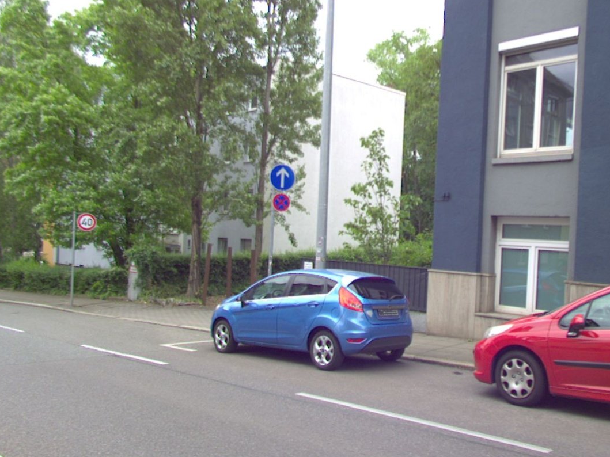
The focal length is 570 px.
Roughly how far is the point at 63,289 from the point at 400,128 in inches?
866

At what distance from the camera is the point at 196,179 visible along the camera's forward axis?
19.8 metres

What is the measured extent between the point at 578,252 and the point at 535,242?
0.94 meters

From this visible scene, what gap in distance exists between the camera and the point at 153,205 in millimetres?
24195

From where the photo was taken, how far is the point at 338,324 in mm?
8083

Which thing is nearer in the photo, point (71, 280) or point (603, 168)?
point (603, 168)

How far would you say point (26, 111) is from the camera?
977 inches

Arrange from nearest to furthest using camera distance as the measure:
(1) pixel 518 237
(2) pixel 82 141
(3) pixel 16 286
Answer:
(1) pixel 518 237 → (2) pixel 82 141 → (3) pixel 16 286

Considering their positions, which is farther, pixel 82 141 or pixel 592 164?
pixel 82 141

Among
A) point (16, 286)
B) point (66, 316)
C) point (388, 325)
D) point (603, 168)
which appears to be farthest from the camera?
point (16, 286)

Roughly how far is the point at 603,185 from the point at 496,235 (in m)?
2.30

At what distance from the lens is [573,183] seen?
377 inches

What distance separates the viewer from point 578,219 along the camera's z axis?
31.1 ft

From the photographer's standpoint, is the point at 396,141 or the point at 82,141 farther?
the point at 396,141

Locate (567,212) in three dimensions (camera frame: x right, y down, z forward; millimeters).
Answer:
(4580, -286, 9627)

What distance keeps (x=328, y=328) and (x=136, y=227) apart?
761 inches

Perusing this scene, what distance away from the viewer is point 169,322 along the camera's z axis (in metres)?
16.6

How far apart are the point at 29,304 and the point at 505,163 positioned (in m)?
19.2

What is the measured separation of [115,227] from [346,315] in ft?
62.2

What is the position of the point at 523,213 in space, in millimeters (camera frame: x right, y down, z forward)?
(4031, -276, 10241)

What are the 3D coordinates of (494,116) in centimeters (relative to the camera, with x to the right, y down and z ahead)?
(366, -210, 1079)

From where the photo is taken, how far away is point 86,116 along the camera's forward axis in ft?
81.7

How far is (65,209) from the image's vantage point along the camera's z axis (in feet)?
78.9
